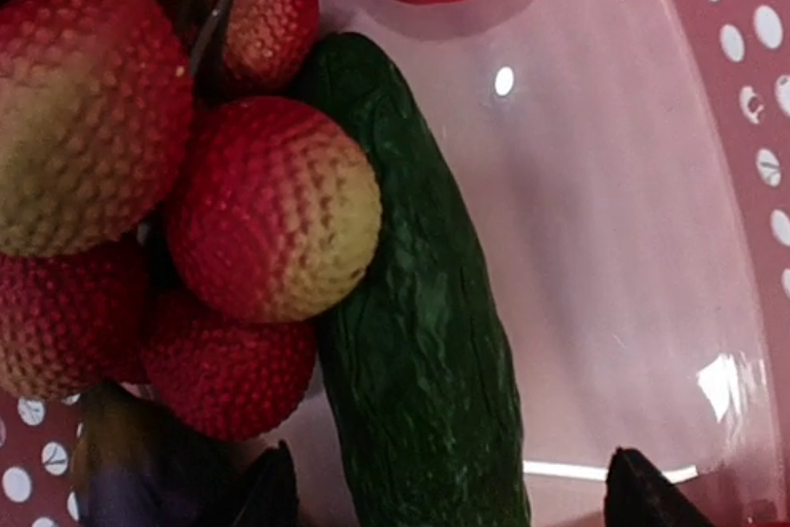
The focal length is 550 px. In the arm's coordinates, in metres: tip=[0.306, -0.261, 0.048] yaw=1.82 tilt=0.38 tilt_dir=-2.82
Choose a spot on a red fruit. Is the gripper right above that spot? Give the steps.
Red fruit: pixel (232, 379)
Going straight down, the gripper lands at: (451, 462)
Gap right in the image ≈ -0.039 m
Gap up in the image ≈ 0.019 m
Image right, in the arm's axes = (cos(yaw), sin(yaw)) = (cos(1.82), sin(1.82)) = (-0.247, 0.969)
Image up, in the arm's axes = (-sin(yaw), cos(yaw)) = (-0.969, -0.247)
Move = gap right · image right + gap up · image up = -0.039 · (-0.247, 0.969) + 0.019 · (-0.969, -0.247) = (-0.009, -0.042) m
New position = tip + move = (0.306, -0.261) + (-0.009, -0.042) = (0.297, -0.303) m
Distance to move = √((-0.009)² + (-0.042)²) = 0.043 m
Lined up (within 0.02 m)? 0.043 ≥ 0.02, so no
